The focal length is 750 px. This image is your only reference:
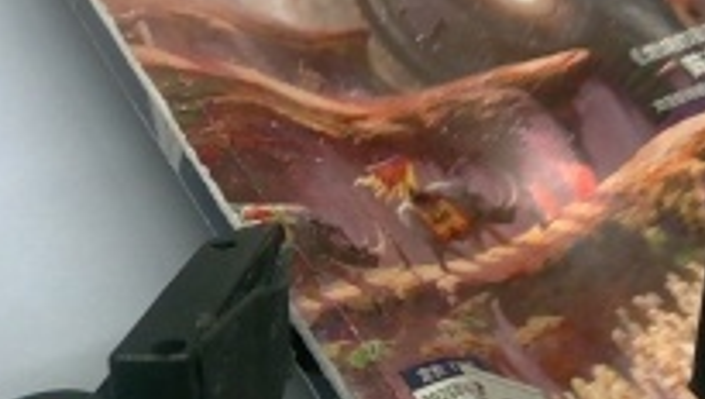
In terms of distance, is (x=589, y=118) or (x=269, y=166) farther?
(x=589, y=118)

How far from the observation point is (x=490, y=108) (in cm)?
17.7

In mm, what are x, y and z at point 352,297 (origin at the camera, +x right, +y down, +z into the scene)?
(0, 17, 129)

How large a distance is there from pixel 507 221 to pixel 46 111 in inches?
3.91

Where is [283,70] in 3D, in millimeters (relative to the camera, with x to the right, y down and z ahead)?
(-15, -29, 175)

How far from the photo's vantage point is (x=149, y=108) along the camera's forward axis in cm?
14.3

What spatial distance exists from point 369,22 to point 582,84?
0.057 meters

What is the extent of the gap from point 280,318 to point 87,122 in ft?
0.291

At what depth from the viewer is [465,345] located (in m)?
0.127

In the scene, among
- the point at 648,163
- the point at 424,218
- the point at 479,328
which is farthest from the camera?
the point at 648,163

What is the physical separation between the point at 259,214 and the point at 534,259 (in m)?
0.056

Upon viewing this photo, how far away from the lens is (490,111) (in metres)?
0.177

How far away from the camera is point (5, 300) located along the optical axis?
0.135 meters

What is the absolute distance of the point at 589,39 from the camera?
7.93 inches

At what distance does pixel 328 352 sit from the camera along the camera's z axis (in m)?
0.116

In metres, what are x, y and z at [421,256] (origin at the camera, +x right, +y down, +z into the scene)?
(0.014, 0.011, 0.144)

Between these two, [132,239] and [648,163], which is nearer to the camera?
[132,239]

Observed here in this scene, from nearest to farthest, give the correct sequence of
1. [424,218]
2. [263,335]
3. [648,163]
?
[263,335], [424,218], [648,163]

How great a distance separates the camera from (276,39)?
0.593 feet

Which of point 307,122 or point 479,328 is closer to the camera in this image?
point 479,328

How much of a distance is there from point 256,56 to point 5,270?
0.071 meters

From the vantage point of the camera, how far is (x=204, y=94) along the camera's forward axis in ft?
0.545

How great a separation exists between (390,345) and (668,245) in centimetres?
7.6
